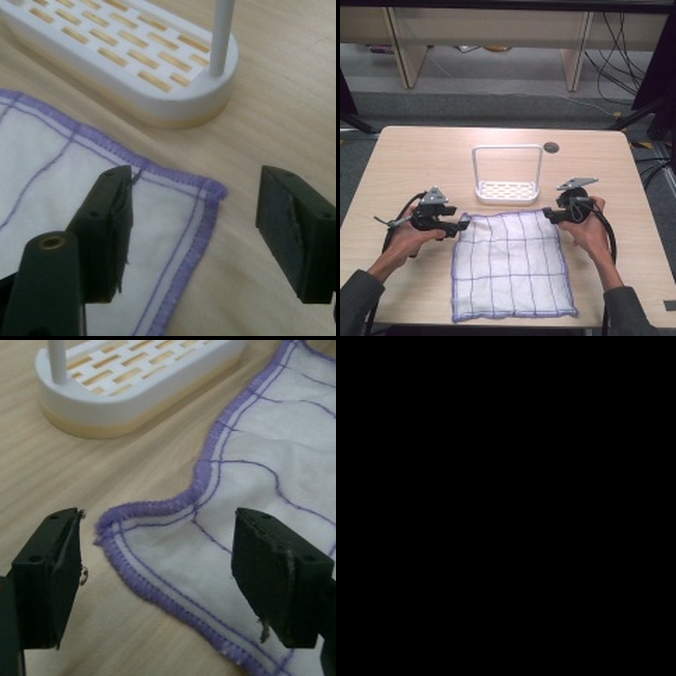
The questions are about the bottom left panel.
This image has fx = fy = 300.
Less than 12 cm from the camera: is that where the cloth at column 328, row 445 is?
No.
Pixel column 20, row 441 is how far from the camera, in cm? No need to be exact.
15
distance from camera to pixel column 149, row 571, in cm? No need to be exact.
13
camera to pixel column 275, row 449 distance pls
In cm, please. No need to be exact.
18
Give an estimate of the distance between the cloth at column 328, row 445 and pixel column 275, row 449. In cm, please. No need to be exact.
4
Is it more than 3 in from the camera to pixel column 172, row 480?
Yes.
